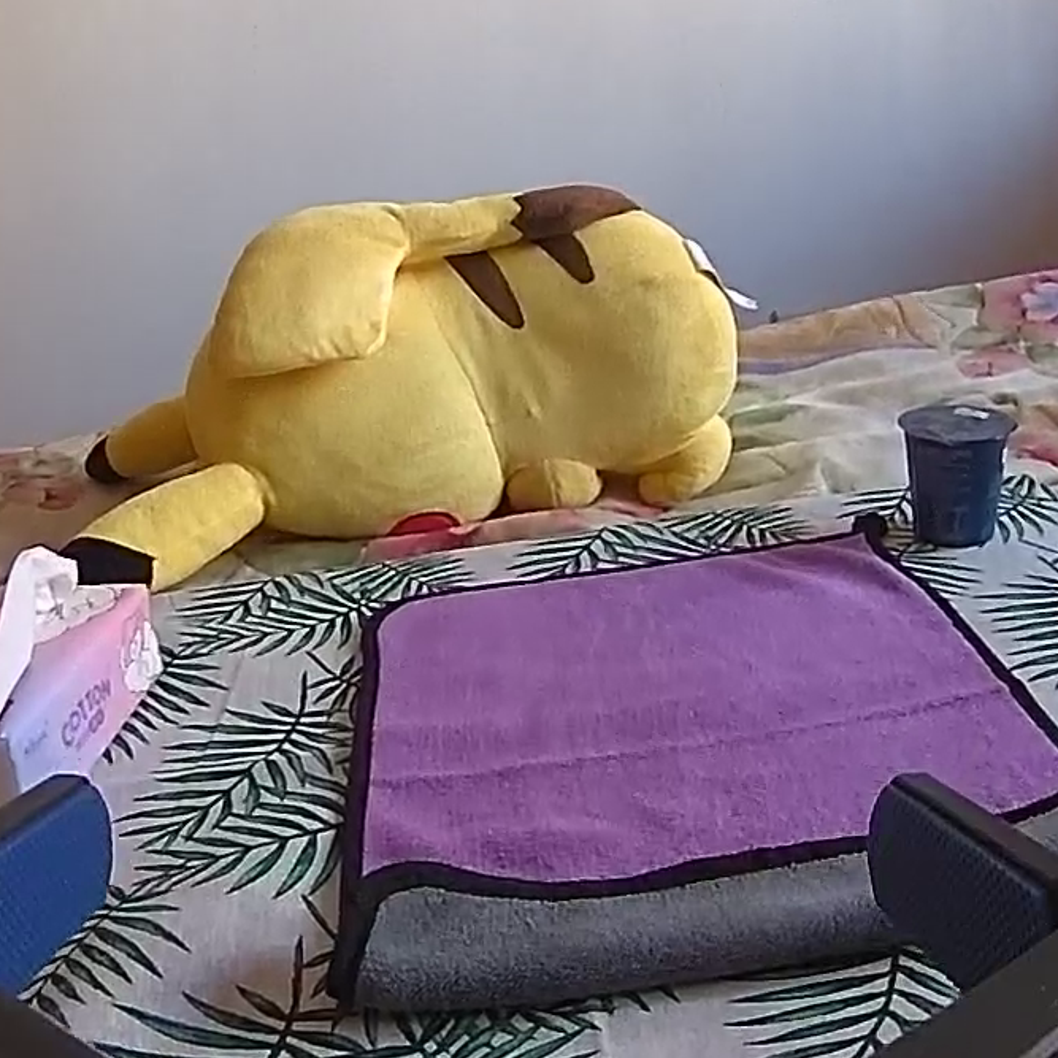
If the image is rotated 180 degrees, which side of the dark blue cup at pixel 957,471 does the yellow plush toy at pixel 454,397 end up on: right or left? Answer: right
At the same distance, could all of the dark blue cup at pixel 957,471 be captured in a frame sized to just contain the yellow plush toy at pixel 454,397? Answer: yes
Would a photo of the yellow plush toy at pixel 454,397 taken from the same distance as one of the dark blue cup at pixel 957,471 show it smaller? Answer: no
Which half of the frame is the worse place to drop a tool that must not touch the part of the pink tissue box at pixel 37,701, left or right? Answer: left
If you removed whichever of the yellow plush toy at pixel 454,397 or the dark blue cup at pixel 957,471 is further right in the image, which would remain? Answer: the yellow plush toy
